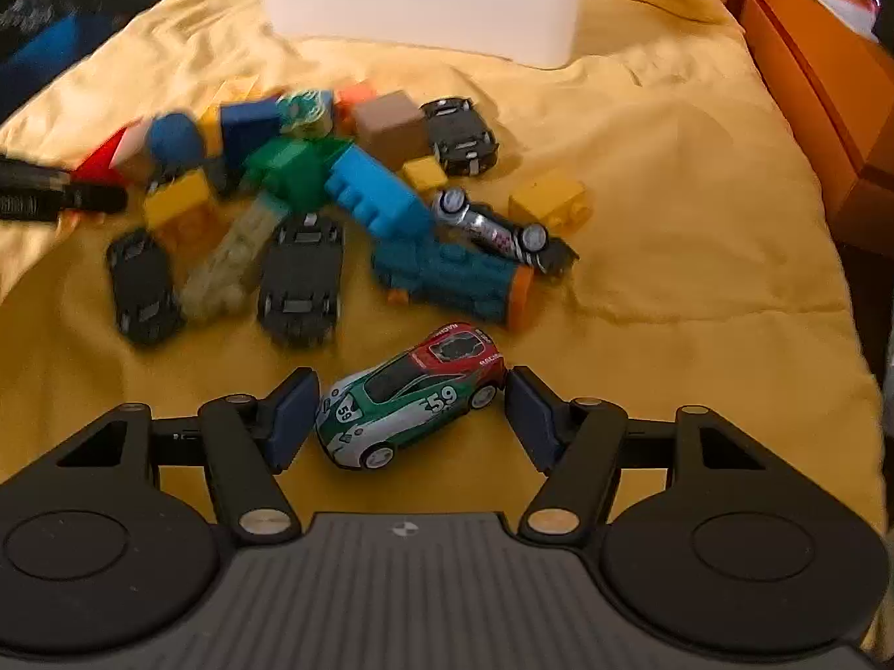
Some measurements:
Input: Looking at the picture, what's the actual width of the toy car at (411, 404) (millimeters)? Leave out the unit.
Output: 25
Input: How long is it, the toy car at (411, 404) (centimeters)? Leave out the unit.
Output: 5.9
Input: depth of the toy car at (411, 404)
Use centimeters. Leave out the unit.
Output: 13.3
